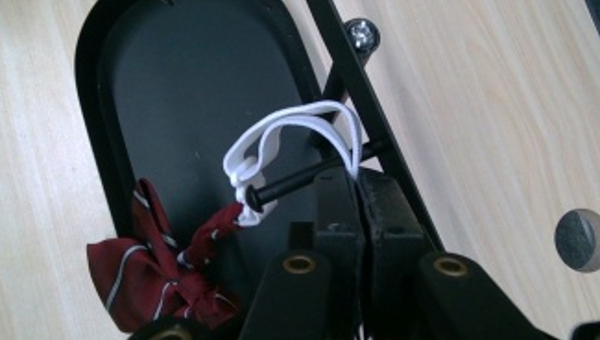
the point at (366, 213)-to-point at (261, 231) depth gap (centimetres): 20.2
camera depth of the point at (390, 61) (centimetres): 31.5
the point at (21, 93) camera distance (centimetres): 29.6
